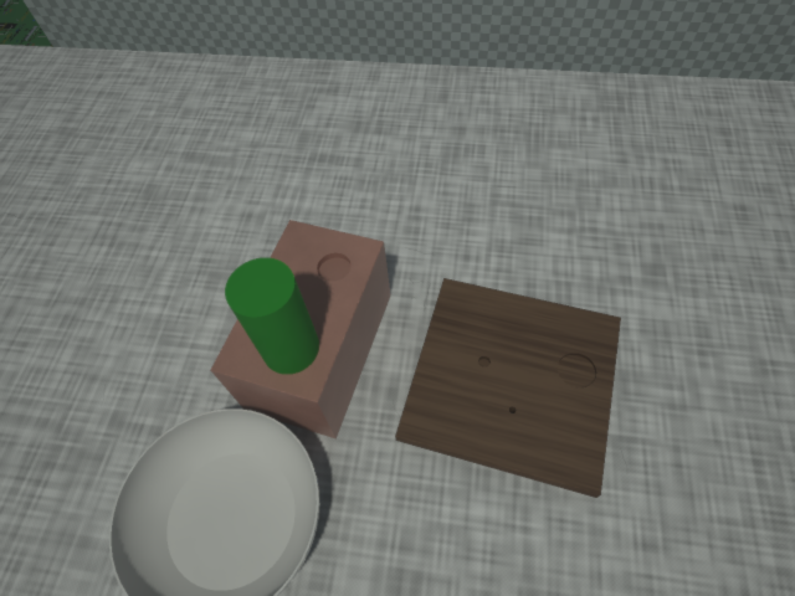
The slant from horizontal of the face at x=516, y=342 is 0 degrees.
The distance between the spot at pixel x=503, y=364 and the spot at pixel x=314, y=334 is 5.3 in.
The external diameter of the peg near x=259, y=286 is 1.3 in.
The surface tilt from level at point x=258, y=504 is 0 degrees.
